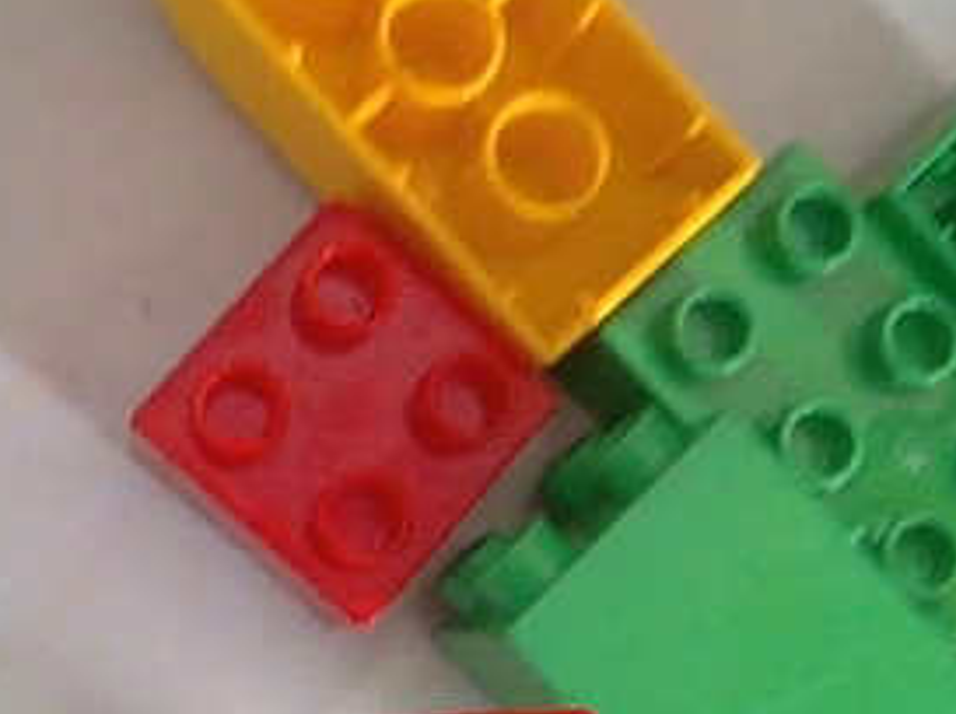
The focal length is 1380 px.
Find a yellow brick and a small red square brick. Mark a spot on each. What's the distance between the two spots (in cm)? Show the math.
Yellow brick: pixel (432, 43), depth ≈ 14.0 cm
Small red square brick: pixel (344, 411), depth ≈ 13.6 cm
Offset across the image ≈ 3.9 cm
Depth offset = 14.0 - 13.6 = 0.4 cm
Distance = sqrt(offset across the image^2 + depth offset^2) = sqrt(3.9^2 + 0.4^2) = 3.9 cm
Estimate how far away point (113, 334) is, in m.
0.15
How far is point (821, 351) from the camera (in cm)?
14.3
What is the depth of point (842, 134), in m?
0.17
